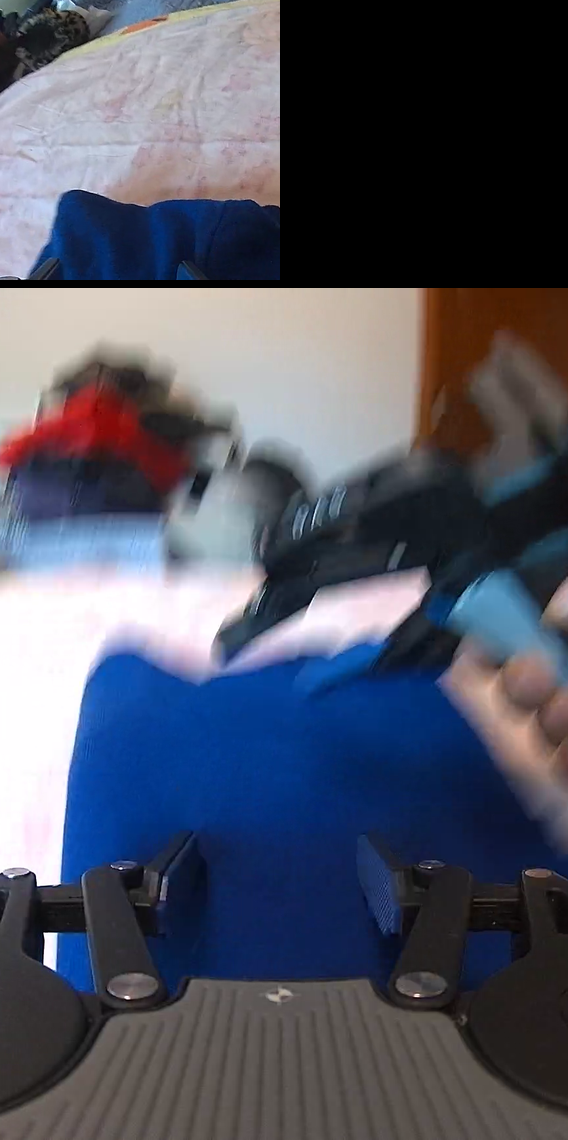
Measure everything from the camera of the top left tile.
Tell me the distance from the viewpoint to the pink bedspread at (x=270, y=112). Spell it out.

ten inches

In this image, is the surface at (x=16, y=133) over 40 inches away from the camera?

no

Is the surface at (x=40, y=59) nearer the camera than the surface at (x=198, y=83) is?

no

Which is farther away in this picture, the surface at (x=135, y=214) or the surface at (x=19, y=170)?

the surface at (x=19, y=170)

